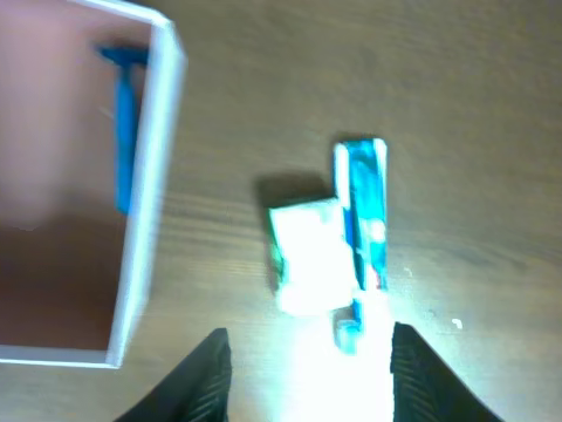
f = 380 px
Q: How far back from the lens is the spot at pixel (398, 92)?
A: Its depth is about 12.0 inches.
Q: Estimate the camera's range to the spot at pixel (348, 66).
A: The camera is 11.6 inches from the spot at pixel (348, 66).
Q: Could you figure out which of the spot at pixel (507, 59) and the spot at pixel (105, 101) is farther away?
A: The more distant is the spot at pixel (507, 59).
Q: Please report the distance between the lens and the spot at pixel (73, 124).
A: 10.7 inches from the camera.
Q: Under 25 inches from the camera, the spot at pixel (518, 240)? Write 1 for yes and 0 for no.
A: 1
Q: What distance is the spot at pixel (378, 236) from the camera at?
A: Looks like 12.0 inches.
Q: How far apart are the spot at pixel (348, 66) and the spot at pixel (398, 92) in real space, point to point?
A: Estimated: 1.9 inches.
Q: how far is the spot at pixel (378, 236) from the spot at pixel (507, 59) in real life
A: ~7.4 inches
